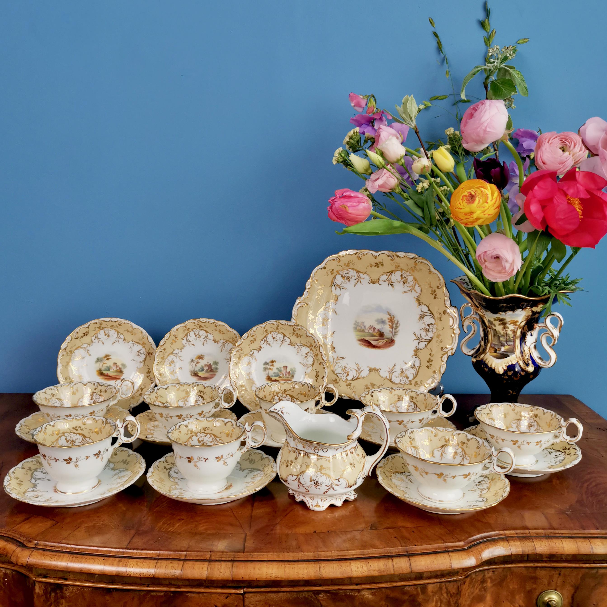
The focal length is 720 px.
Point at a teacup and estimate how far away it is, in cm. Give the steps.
Position in the image: (448, 461)
Opposite edges: (402, 455), (513, 467)
Span in pixels = sqrt((513 - 402)^2 + (467 - 455)^2) = 112 px
True span: about 11.3 cm
Depth = focal length * true span / span in pixels = 720 * 11.3 / 112 = 72.6 cm
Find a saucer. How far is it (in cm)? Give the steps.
Position in the image: (44, 490)
Opposite edges: (4, 489), (144, 471)
Span in pixels = sqrt((144 - 4)^2 + (489 - 471)^2) = 141 px
True span: about 14.5 cm
Depth = focal length * true span / span in pixels = 720 * 14.5 / 141 = 74.0 cm
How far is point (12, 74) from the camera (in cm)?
91.5
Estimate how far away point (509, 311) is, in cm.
80.7
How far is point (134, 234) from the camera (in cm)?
95.4
